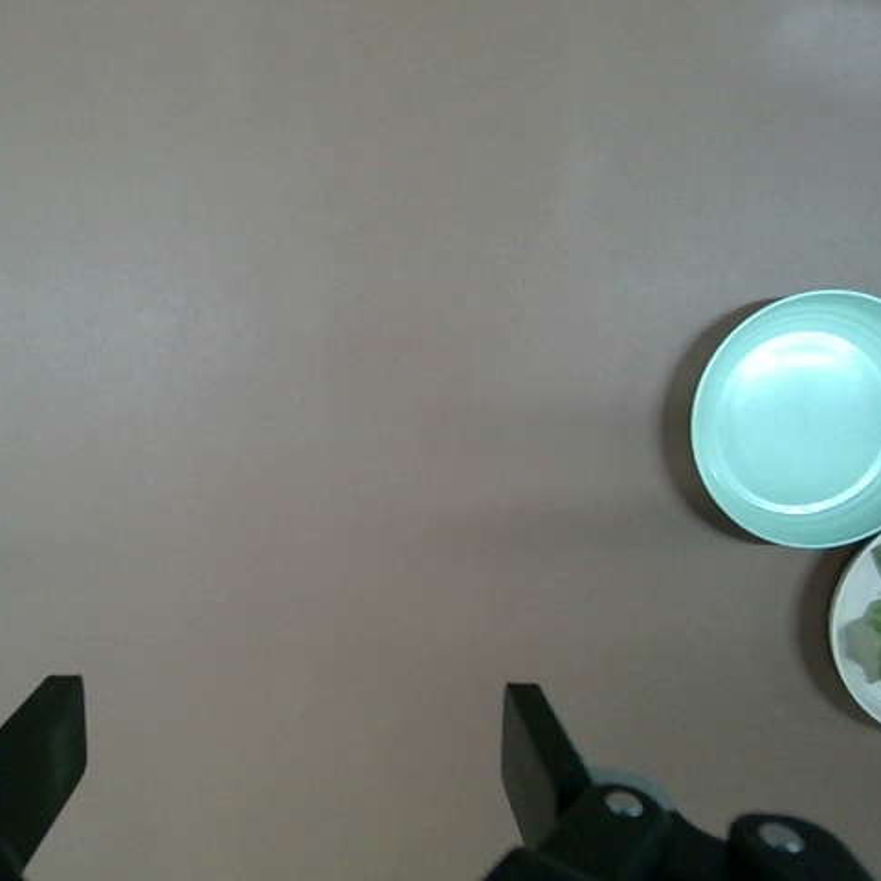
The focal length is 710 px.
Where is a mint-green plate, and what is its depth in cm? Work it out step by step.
Position in the image: (808, 393)
Opposite edges: (806, 294), (806, 546)
Apparent size = 546 - 294 = 252 px
Actual size ≈ 19.6 cm
Distance = focal length × actual size / apparent size = 710 × 19.6 / 252 = 55.2 cm
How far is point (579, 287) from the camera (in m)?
0.556
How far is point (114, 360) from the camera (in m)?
0.569
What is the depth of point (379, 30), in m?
0.537
